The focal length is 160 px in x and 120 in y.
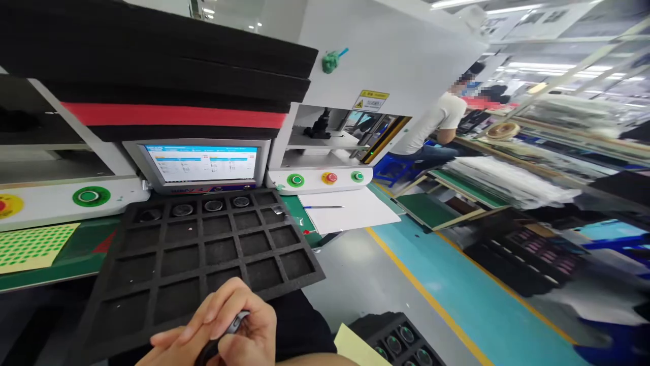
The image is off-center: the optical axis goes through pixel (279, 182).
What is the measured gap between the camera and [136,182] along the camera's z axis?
387mm

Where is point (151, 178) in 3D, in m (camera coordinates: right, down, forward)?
(-0.302, -0.014, 0.382)

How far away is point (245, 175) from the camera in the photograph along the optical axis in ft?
1.474

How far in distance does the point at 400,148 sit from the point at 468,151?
1.166m

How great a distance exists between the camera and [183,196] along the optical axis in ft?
1.434

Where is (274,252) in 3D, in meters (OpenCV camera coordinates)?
(-0.012, 0.186, 0.329)

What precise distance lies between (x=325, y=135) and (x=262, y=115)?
1.106 ft

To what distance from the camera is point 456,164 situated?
3.924ft

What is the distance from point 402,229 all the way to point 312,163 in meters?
1.248

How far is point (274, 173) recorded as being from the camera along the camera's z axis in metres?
0.496

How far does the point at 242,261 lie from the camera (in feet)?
1.014

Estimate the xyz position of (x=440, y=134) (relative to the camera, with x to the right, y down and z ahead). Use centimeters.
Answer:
(125.9, -50.5, 127.4)

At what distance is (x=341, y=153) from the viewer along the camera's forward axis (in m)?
0.657

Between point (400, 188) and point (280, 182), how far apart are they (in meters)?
1.882

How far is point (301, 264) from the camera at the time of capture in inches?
13.50

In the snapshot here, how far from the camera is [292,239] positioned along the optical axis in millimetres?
384

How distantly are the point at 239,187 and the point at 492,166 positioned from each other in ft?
5.881

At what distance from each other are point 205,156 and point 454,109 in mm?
1576
